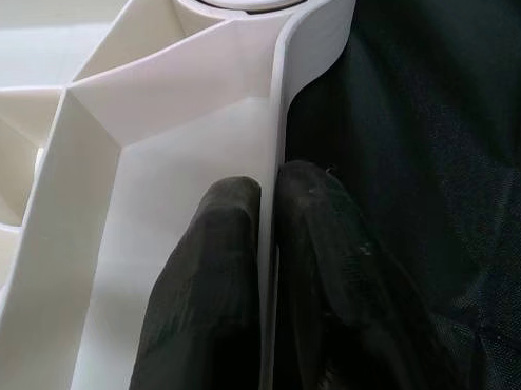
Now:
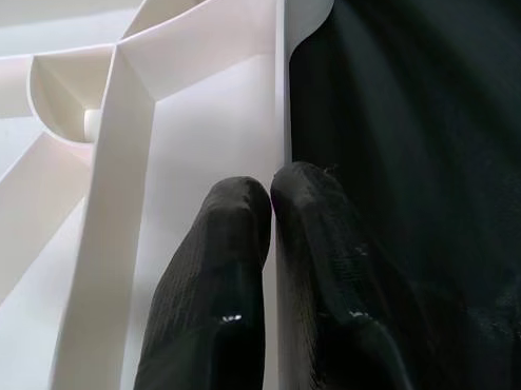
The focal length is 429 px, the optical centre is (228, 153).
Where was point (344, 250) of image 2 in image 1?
on the gripper
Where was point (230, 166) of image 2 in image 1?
hidden
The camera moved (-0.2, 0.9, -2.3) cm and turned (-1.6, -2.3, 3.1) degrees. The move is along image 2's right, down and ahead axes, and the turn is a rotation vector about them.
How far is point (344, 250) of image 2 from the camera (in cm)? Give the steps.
In image 1: it moves with the camera, so can't triangulate
Depth by eye ≈ 6.2 cm
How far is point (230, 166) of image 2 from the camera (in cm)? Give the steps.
In image 1: hidden, so can't triangulate
Depth by eye ≈ 15.6 cm
